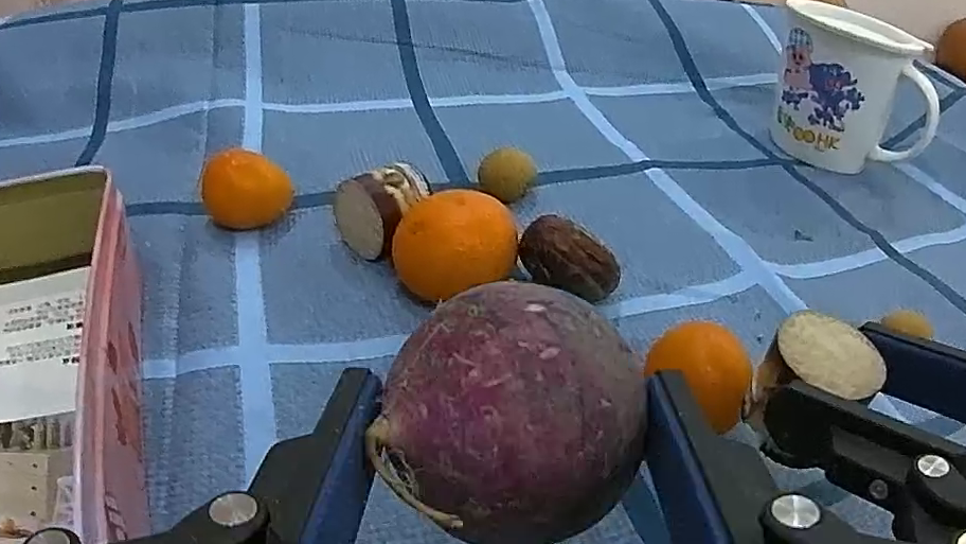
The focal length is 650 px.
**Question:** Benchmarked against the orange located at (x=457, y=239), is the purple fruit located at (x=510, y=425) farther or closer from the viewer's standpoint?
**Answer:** closer

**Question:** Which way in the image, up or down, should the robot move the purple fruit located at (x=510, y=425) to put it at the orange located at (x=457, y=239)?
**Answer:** up

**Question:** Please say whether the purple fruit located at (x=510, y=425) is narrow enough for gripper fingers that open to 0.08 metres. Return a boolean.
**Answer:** true

